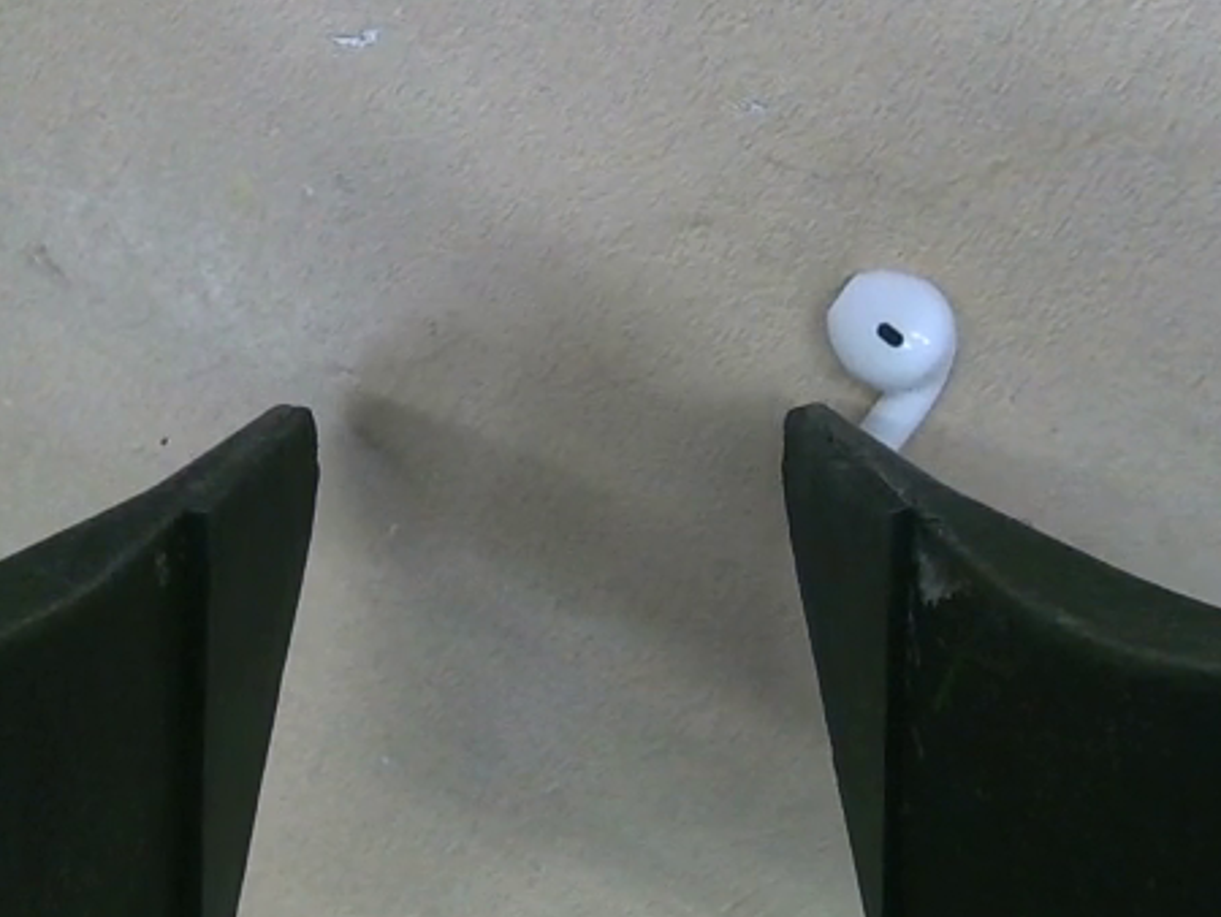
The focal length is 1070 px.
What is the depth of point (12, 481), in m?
0.173
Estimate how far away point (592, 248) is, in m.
0.152
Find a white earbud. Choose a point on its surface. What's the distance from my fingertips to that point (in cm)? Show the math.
Where the fingertips would meet: at (549, 428), depth ≈ 15.0 cm
White earbud: at (894, 321), depth ≈ 14.0 cm
Forward = object depth − fingertip depth = 14.0 − 15.0 = -1.0 cm
Right of the fingertips ≈ 4.5 cm
Down from the fingertips ≈ -1.5 cm
Total distance = √(forward² + right² + down²) = √((-1.0)² + 4.5² + (-1.5)²) = 4.8 cm
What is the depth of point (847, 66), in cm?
14.1
